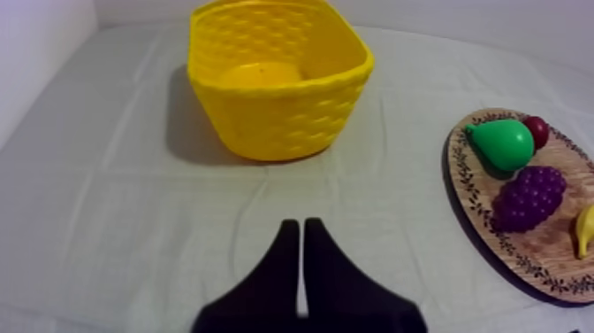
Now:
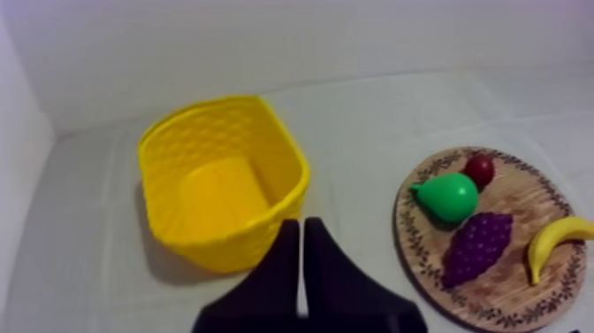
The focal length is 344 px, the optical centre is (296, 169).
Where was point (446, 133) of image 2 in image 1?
[501, 98]
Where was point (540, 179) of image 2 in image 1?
[588, 163]
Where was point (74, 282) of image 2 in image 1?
[77, 151]
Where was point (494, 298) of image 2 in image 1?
[542, 257]
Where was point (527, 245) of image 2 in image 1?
[574, 218]
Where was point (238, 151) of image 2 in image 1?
[290, 56]
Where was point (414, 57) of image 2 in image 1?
[476, 28]
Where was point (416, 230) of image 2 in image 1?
[468, 167]
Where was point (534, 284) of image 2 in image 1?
[580, 257]
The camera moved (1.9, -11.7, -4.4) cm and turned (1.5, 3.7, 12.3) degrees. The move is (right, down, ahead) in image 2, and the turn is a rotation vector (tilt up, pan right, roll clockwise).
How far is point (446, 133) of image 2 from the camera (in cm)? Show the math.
In image 1: (501, 98)
Lens distortion: too large to triangulate
Estimated depth ~ 59.2 cm
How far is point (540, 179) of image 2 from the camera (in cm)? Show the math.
In image 1: (588, 163)
Lens distortion: too large to triangulate
Estimated depth ~ 49.4 cm
